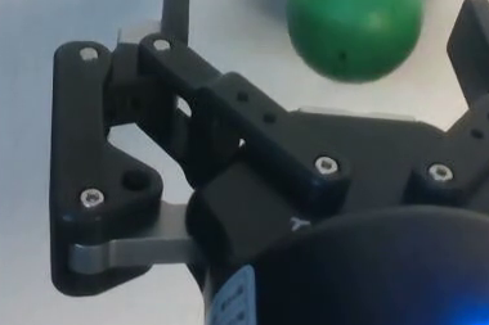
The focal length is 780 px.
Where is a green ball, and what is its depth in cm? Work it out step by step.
Pixel: (354, 12)
Edges: (287, 11), (422, 11)
Span in the image = 422 - 287 = 135 px
Real span ≈ 4.1 cm
Distance = focal length * real span / span in the image = 780 * 4.1 / 135 = 23.7 cm
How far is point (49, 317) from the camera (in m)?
0.413
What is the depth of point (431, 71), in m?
0.293
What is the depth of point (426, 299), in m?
0.107
